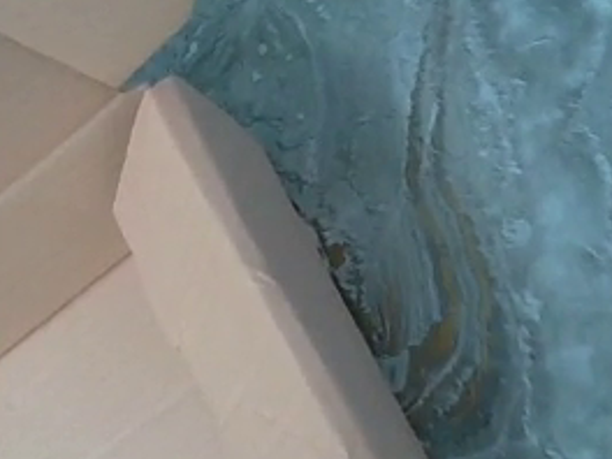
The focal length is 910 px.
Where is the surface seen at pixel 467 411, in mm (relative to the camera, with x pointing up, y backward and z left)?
(-36, -180, -32)

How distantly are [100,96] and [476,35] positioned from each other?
0.08 metres

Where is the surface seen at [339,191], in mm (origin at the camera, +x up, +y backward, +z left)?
(9, -205, -8)

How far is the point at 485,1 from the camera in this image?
0.20 m

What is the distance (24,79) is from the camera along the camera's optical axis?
16.8cm

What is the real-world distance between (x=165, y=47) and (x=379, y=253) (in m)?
0.09

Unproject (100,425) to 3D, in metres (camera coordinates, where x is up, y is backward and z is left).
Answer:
(-0.045, -0.221, 0.046)

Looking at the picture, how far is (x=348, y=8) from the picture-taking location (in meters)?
0.21

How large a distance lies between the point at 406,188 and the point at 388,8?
0.04 metres

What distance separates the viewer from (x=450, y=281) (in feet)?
0.61

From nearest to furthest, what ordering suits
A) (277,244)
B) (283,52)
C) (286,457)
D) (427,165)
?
(286,457)
(277,244)
(427,165)
(283,52)

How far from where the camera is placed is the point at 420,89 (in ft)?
0.66

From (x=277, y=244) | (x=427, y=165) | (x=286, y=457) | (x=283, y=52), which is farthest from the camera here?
(x=283, y=52)

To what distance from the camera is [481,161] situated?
189mm

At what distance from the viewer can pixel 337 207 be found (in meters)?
0.20

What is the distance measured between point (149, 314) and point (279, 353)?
0.07 meters

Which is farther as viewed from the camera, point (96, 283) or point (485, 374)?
point (96, 283)

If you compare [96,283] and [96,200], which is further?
[96,283]

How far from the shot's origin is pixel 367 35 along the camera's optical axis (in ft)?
0.69

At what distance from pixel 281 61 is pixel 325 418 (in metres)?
0.10

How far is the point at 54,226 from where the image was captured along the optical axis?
0.20 m

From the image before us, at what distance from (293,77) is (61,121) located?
0.195 feet
